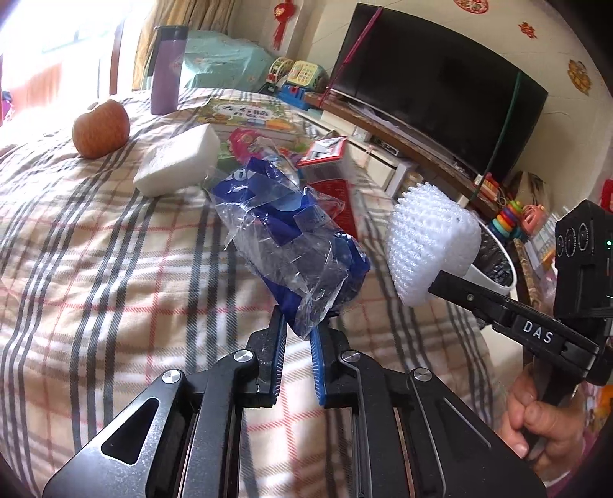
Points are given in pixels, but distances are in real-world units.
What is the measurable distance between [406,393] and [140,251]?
18.9 centimetres

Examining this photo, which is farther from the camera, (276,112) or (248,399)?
(276,112)

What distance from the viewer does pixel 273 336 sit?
9.1 centimetres

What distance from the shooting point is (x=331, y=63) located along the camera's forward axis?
134.3 cm

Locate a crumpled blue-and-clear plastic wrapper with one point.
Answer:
[291, 245]

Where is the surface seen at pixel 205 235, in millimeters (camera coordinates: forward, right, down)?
(181, -72, -13)

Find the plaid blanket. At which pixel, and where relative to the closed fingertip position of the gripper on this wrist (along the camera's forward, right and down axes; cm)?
(115, 268), offset (0.8, -13.3, -2.2)

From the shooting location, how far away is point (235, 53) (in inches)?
49.91

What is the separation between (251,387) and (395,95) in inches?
59.20

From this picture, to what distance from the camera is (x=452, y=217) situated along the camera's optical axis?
0.376 feet

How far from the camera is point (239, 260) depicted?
17.4 cm

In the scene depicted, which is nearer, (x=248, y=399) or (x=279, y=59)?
(x=248, y=399)

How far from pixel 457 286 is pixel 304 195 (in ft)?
0.391

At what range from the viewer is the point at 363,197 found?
0.294m

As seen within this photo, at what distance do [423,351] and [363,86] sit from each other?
1.536 metres

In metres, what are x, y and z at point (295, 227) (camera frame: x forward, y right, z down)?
(0.109, 0.000, -0.011)

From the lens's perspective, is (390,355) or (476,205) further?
(476,205)

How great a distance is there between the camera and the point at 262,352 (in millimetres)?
83

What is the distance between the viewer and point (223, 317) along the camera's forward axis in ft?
0.471
